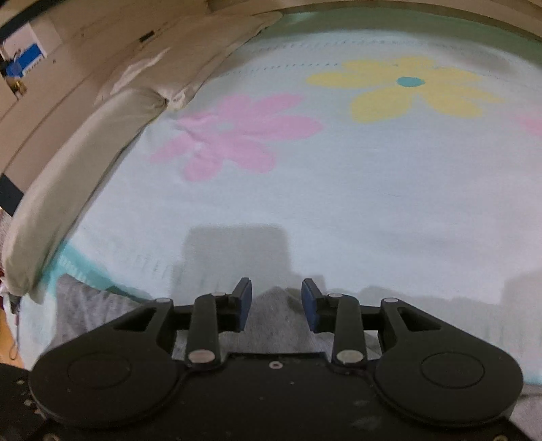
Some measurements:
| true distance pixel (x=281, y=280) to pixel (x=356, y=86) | 0.34 metres. |
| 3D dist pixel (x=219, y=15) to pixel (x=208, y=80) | 0.51 metres. |
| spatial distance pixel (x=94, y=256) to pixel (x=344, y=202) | 0.38 metres. |
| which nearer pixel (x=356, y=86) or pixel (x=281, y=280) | Pixel (x=281, y=280). |
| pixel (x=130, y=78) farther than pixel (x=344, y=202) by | 0.29 metres. |
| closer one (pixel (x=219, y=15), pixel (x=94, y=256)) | Pixel (x=94, y=256). |
